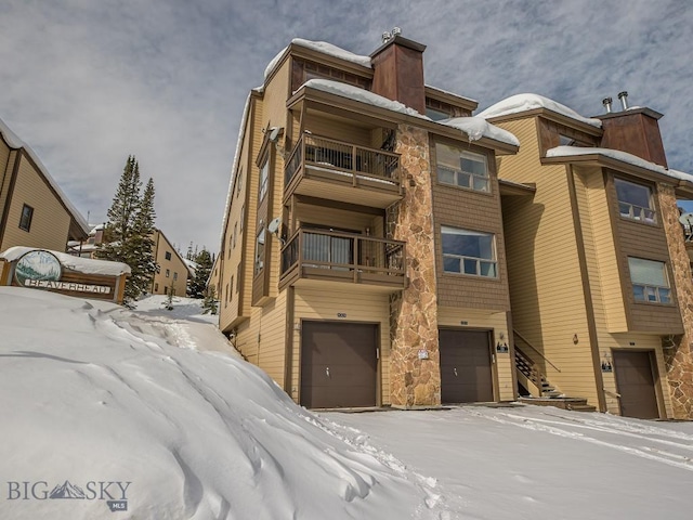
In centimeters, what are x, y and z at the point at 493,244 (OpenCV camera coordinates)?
(522, -56, 1458)

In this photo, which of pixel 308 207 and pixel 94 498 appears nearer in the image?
pixel 94 498

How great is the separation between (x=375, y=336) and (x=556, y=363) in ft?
25.0

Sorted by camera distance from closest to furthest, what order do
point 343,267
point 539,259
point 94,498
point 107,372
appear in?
point 94,498, point 107,372, point 343,267, point 539,259

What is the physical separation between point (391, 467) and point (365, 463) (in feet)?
1.14

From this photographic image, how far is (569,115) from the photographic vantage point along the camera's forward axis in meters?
18.9

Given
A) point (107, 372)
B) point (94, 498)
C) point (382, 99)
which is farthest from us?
point (382, 99)

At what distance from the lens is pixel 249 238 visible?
53.4ft

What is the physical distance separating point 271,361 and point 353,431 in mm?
5903

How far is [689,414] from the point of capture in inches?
602

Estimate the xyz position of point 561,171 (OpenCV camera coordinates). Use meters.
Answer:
(8.64, -3.55, 16.47)

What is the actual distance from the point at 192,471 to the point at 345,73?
53.2 feet

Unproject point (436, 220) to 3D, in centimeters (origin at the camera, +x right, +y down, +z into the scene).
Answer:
(302, -132, 1369)

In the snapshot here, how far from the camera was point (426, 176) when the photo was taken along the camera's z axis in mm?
13930

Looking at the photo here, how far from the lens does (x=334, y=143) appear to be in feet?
46.4

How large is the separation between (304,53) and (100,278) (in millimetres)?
10510

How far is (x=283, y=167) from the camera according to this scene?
46.7ft

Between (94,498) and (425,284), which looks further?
(425,284)

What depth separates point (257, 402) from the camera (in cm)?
600

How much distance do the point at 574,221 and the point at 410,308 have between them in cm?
799

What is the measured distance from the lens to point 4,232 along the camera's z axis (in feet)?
55.4

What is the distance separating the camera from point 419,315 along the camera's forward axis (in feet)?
41.0
